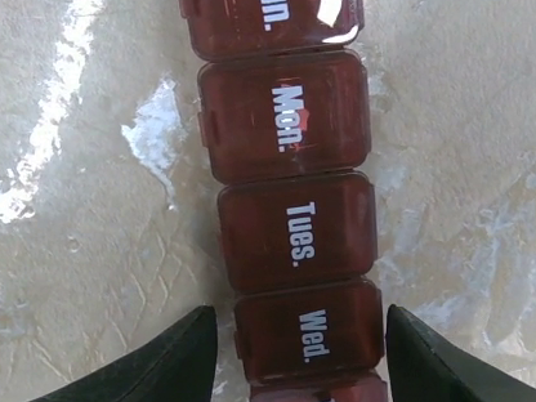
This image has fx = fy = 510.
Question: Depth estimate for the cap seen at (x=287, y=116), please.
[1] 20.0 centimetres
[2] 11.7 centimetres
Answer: [2] 11.7 centimetres

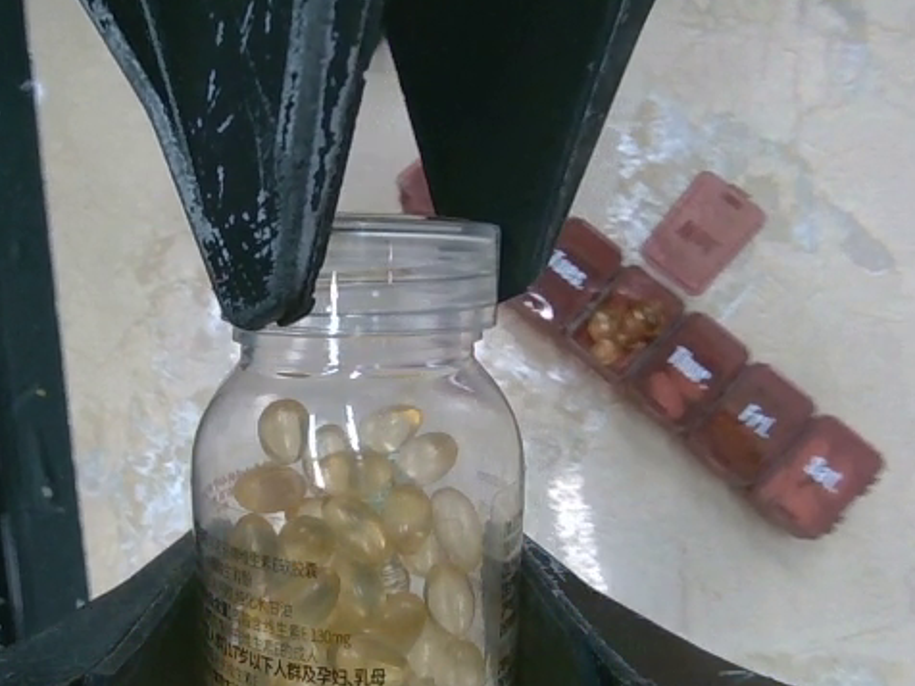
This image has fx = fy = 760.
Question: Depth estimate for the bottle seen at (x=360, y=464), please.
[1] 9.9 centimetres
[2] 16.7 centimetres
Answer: [1] 9.9 centimetres

